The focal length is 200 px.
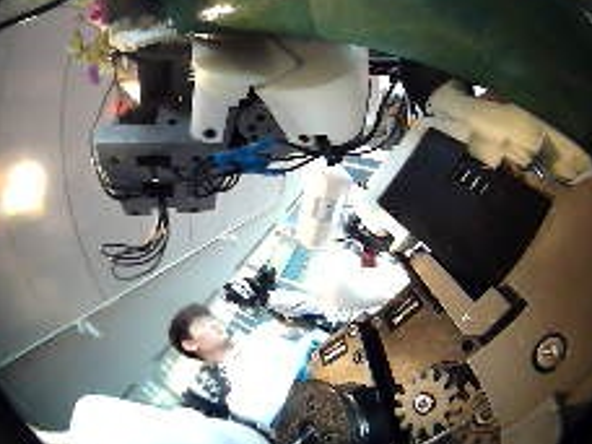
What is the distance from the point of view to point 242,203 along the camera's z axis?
2.884m

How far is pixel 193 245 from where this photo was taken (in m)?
2.182

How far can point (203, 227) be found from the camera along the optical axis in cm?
226.3

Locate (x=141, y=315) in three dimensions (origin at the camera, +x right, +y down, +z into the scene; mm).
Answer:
(-1589, 1036, 1638)

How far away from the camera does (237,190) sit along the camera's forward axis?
2675 mm

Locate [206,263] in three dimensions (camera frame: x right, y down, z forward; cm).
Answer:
(-117.2, 57.2, 247.2)

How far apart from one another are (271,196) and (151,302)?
2555 mm

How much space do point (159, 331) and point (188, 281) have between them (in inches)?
28.30

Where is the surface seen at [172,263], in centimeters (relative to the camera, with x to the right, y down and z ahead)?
(-133.3, 48.9, 193.9)

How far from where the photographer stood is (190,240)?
2.117 m

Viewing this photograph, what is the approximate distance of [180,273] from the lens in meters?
2.089

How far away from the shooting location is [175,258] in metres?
1.962

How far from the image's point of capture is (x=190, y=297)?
7.611 ft

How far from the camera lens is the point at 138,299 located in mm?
1597
